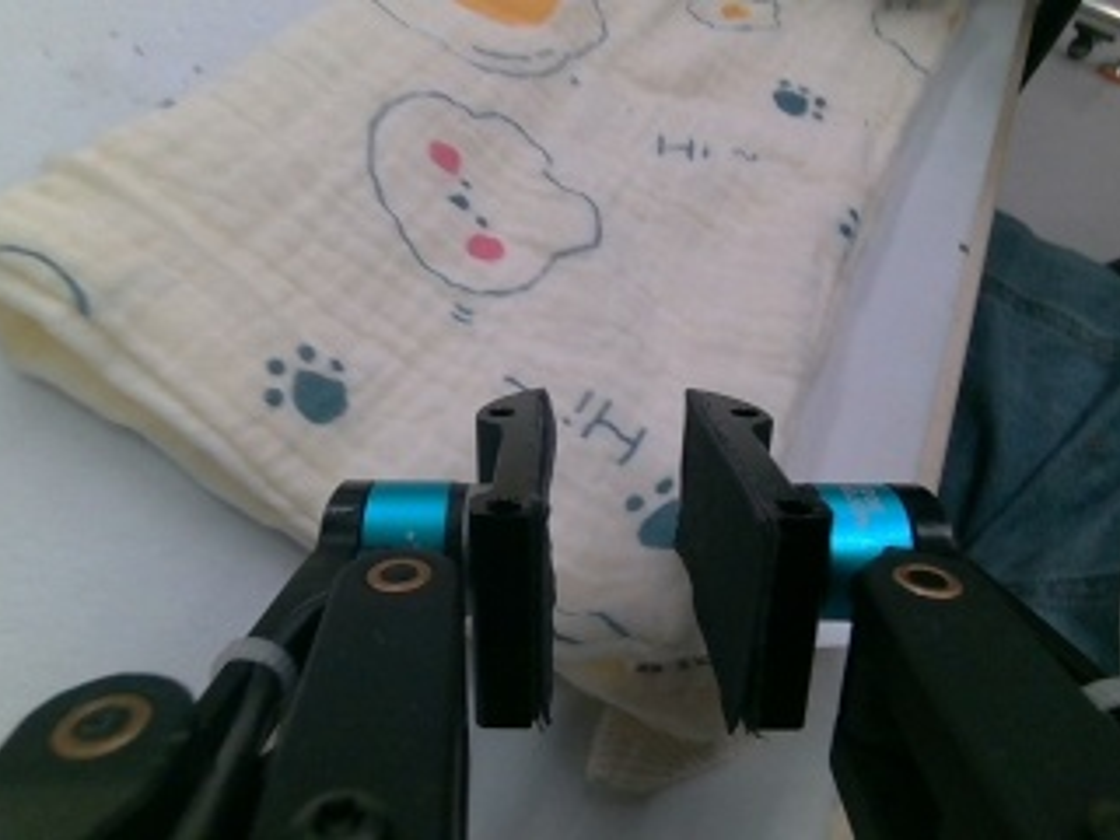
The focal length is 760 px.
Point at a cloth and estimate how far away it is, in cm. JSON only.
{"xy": [495, 197], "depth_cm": 17.5}
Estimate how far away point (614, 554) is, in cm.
10.9
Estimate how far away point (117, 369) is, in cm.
12.1
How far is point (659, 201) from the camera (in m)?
0.190
